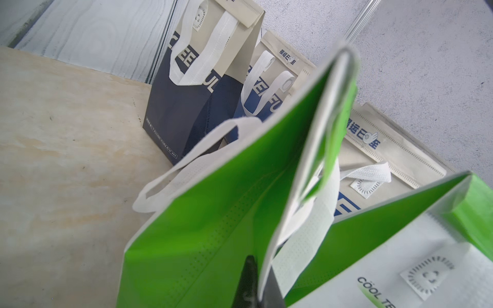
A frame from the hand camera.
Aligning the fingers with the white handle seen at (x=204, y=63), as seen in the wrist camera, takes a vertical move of 95 millimetres up.
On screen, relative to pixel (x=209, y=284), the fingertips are higher.
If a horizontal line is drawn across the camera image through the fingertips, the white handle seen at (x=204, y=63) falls above it.
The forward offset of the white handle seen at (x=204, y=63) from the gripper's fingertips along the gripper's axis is 198 millimetres.
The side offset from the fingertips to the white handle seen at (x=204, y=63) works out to 64 millimetres left.
